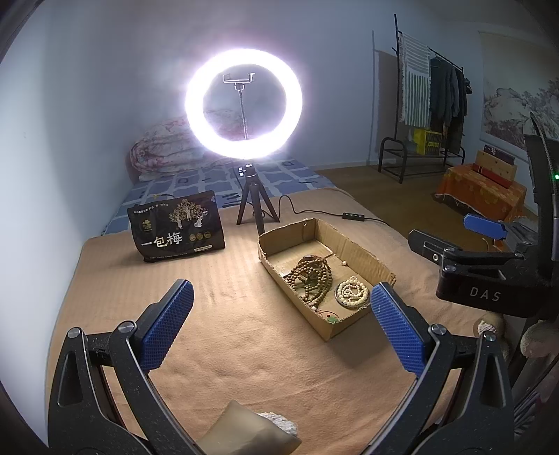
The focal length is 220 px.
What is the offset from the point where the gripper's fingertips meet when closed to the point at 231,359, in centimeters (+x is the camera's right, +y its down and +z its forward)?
(-7.8, 18.7, 15.5)

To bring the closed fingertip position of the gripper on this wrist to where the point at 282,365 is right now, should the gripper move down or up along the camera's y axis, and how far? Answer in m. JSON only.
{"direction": "down", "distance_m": 0.188}

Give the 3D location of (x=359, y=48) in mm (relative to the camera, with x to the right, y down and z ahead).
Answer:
(781, -1697, 1517)

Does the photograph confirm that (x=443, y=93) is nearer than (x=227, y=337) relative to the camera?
No

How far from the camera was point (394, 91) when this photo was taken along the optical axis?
6.107ft

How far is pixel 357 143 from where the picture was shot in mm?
2054

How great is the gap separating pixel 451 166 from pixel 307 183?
290.2 centimetres

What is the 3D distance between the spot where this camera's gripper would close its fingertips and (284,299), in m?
0.290

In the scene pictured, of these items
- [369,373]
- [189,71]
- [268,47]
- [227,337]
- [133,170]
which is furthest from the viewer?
[268,47]

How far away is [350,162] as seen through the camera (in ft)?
7.029

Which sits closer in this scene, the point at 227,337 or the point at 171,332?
the point at 171,332

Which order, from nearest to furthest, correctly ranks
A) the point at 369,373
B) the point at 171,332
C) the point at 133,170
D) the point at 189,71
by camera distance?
1. the point at 171,332
2. the point at 369,373
3. the point at 133,170
4. the point at 189,71

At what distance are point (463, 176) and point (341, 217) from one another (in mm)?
1345

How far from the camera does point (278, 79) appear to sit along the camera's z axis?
40.0 cm

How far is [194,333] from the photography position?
1.064ft

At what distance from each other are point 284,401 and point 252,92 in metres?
1.801

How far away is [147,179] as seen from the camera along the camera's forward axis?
1078 mm

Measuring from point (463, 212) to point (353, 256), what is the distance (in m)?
1.509

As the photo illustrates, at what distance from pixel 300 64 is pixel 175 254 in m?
1.774

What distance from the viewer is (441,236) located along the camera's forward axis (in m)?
1.060

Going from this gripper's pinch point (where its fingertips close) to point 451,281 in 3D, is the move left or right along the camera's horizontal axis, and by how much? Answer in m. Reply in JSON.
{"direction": "right", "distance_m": 0.093}

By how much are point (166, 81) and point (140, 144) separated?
0.640 meters

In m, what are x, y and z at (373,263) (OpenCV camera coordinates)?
(0.187, 0.086, 0.399)

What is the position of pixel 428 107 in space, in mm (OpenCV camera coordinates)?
(1526, -1170, 1604)

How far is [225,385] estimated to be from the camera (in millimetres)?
246

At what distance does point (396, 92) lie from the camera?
6.131 ft

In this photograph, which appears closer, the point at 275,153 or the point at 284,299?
the point at 284,299
